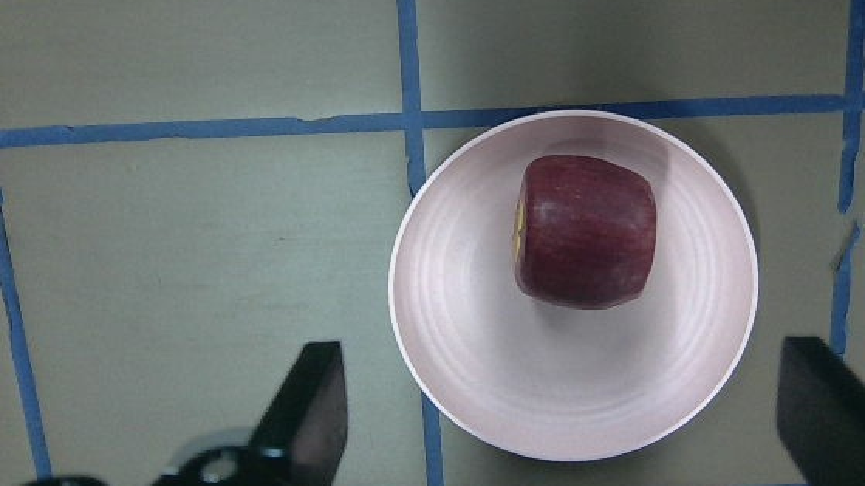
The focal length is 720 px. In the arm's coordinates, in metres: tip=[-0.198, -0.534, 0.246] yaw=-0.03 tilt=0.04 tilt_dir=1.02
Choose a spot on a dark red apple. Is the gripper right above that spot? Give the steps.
Dark red apple: pixel (585, 214)
Going straight down, the gripper lands at: (535, 202)
Error right in the image ~ 0.022 m
Error up in the image ~ -0.005 m
Image right, in the arm's axes = (cos(yaw), sin(yaw)) = (cos(-0.03), sin(-0.03)) = (1.000, -0.030)
Image up, in the arm's axes = (-sin(yaw), cos(yaw)) = (0.030, 1.000)
Move = error right * image right + error up * image up = 0.022 * (1.000, -0.030) + (-0.005) * (0.030, 1.000) = (0.022, -0.006) m
Target = tip + move = (-0.198, -0.534) + (0.022, -0.006) = (-0.176, -0.540) m
Distance to move = sqrt(0.022**2 + (-0.006)**2) = 0.023 m
Lined up (within 0.02 m)? 0.023 >= 0.02, so no
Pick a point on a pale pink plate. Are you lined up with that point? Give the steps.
Pale pink plate: pixel (548, 381)
Going straight down, the gripper lands at: (535, 202)
Error right in the image ~ 0.009 m
Error up in the image ~ -0.120 m
Image right, in the arm's axes = (cos(yaw), sin(yaw)) = (cos(-0.03), sin(-0.03)) = (1.000, -0.030)
Image up, in the arm's axes = (-sin(yaw), cos(yaw)) = (0.030, 1.000)
Move = error right * image right + error up * image up = 0.009 * (1.000, -0.030) + (-0.120) * (0.030, 1.000) = (0.005, -0.120) m
Target = tip + move = (-0.198, -0.534) + (0.005, -0.120) = (-0.193, -0.654) m
Distance to move = sqrt(0.005**2 + (-0.120)**2) = 0.120 m
Lined up (within 0.02 m)? 0.120 >= 0.02, so no
